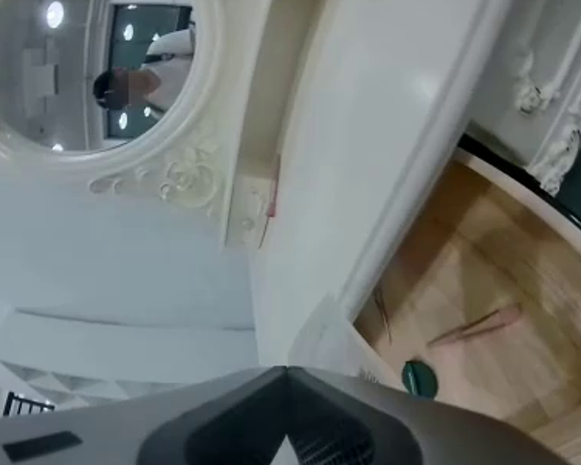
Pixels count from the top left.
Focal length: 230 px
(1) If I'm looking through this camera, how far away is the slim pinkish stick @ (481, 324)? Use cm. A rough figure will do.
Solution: 18
